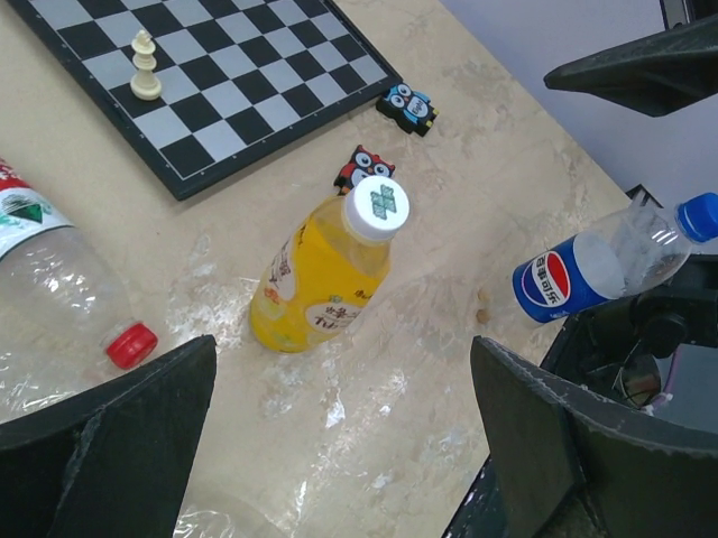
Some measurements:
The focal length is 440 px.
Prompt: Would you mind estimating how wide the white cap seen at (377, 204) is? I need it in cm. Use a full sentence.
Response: The width of the white cap seen at (377, 204) is 3.1 cm.

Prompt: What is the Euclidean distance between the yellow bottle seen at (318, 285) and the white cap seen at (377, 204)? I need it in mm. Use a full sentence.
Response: The straight-line distance between the yellow bottle seen at (318, 285) and the white cap seen at (377, 204) is 79 mm.

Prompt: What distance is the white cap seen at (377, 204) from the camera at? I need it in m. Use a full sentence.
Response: The range from the camera to the white cap seen at (377, 204) is 0.204 m.

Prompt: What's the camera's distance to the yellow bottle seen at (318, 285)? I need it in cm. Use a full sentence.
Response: The yellow bottle seen at (318, 285) appears at a camera distance of 26.3 cm.

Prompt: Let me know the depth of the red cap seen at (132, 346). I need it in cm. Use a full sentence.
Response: Measured from the camera, the red cap seen at (132, 346) is 30.0 cm away.

